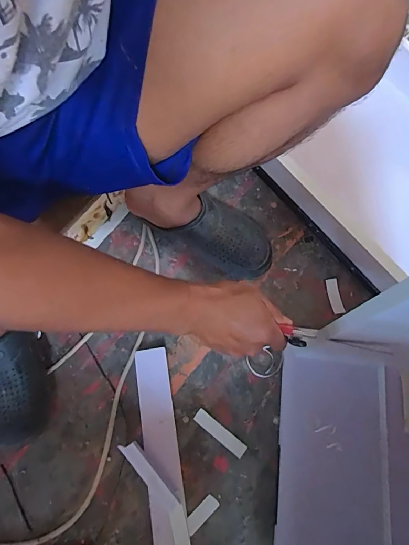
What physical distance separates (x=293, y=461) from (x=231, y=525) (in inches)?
5.22

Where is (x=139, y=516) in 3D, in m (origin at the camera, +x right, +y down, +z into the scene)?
(-0.090, 0.338, 0.500)

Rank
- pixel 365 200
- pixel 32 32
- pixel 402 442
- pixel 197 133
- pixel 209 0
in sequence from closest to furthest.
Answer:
pixel 32 32 → pixel 209 0 → pixel 197 133 → pixel 402 442 → pixel 365 200

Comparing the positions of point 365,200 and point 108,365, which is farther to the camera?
point 365,200

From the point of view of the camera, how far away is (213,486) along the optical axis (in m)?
0.519

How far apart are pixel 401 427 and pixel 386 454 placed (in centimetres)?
4.3

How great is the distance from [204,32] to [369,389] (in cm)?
51.4

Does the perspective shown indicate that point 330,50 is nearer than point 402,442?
Yes

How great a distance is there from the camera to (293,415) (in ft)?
1.896

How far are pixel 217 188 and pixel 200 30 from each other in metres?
0.413

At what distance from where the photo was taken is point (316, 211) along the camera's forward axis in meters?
0.596

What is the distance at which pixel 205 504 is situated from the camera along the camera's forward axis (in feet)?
1.660

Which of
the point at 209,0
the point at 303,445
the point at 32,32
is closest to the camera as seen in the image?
the point at 32,32

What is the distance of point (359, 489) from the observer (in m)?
0.543

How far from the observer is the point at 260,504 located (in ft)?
1.670

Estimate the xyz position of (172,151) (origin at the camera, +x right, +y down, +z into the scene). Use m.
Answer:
(-0.034, -0.130, 0.387)

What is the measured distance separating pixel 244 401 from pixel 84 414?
243 millimetres

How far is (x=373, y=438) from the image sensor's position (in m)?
0.528

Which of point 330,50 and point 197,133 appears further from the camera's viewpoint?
point 197,133

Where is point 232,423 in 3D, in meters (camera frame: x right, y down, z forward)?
(0.043, 0.230, 0.551)

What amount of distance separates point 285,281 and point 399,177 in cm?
32.8

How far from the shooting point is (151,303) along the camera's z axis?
0.360 metres

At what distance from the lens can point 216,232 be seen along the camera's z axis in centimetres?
59.1
